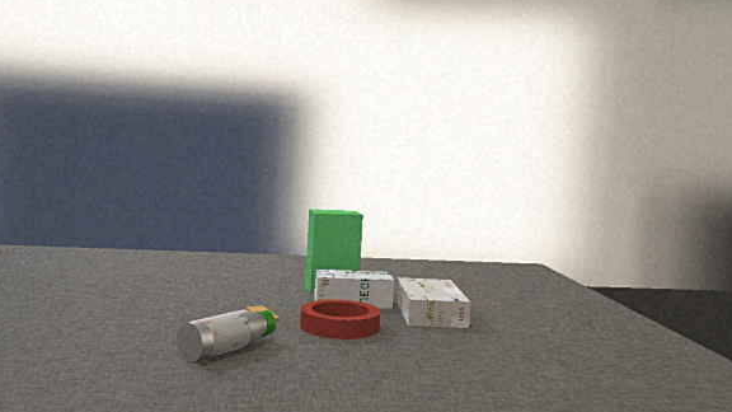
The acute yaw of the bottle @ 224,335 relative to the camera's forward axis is 36 deg.
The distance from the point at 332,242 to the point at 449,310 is 0.240 meters.
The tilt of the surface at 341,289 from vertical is 0 deg.
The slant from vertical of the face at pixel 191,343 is 0 deg.
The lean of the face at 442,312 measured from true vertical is 0 deg.
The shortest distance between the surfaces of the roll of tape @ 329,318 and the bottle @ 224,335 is 0.058 meters.
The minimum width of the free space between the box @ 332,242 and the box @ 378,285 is 0.028 meters.
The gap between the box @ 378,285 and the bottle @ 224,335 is 0.172 meters.
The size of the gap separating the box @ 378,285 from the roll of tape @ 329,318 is 0.050 meters.
